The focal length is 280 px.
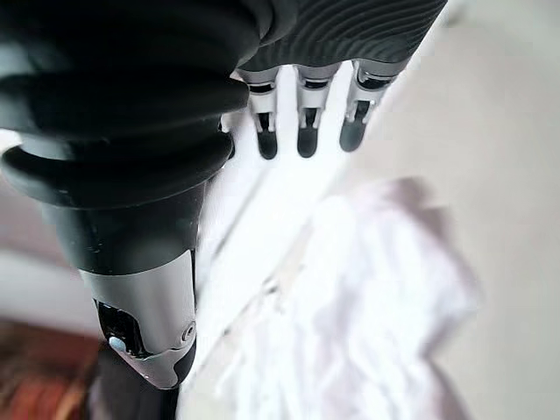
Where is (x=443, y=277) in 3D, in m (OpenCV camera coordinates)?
(0.155, 0.065, 0.270)

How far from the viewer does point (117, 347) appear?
0.080 metres

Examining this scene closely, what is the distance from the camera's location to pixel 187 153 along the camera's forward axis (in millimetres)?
61

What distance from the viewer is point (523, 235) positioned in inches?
9.44

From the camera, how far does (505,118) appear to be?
29.2 centimetres

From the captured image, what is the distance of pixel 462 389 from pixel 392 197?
206mm

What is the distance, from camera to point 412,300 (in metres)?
0.282

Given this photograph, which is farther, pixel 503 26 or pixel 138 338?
pixel 503 26

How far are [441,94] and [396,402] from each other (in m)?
0.350

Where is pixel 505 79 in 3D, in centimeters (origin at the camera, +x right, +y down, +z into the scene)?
(23.6, -13.7, 30.8)

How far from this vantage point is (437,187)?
314mm

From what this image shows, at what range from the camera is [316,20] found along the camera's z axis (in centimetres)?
8.1

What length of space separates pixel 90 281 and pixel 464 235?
0.305m

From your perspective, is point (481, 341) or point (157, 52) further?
point (481, 341)

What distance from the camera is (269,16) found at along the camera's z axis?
0.067 m

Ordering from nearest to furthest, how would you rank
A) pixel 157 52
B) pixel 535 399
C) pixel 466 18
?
pixel 157 52
pixel 535 399
pixel 466 18

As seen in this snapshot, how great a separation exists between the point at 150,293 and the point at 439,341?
269 millimetres

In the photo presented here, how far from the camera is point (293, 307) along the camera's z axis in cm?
41.6

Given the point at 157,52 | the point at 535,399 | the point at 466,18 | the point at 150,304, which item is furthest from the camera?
the point at 466,18

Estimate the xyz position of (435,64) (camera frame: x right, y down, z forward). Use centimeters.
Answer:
(20.4, -19.1, 38.5)

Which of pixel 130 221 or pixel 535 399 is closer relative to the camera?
pixel 130 221

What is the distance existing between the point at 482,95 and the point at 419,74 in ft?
0.349

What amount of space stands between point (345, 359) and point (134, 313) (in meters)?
0.299
